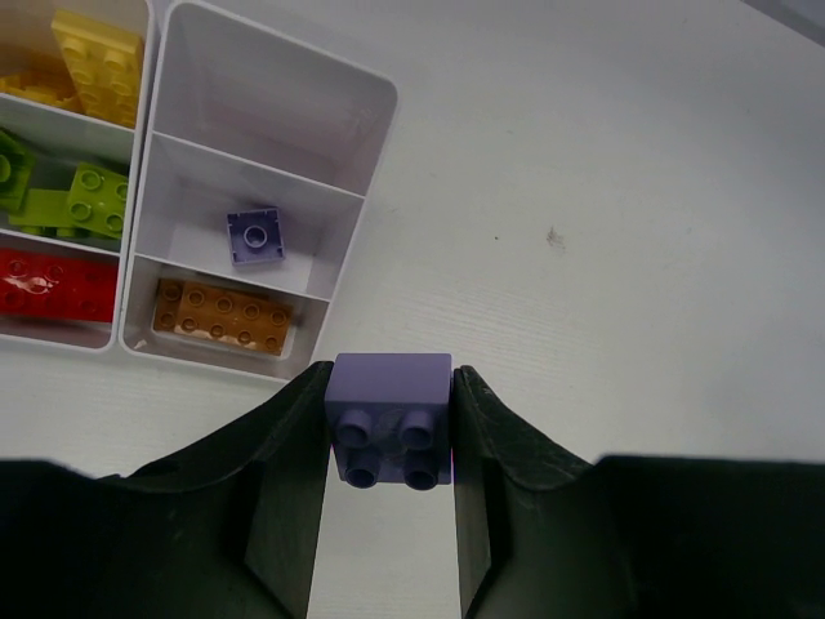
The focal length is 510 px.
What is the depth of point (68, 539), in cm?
3.9
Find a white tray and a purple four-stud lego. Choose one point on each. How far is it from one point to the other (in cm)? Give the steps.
White tray: pixel (264, 121), depth ≈ 28.5 cm
Purple four-stud lego: pixel (388, 400), depth ≈ 12.1 cm
Offset across the image ≈ 15.2 cm
Depth offset = 28.5 - 12.1 = 16.4 cm
Total distance = sqrt(offset across the image^2 + depth offset^2) = sqrt(15.2^2 + 16.4^2) = 22.4 cm
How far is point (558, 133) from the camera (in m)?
0.39
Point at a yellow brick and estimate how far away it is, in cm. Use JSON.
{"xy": [101, 54], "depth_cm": 21.5}
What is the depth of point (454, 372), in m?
0.14
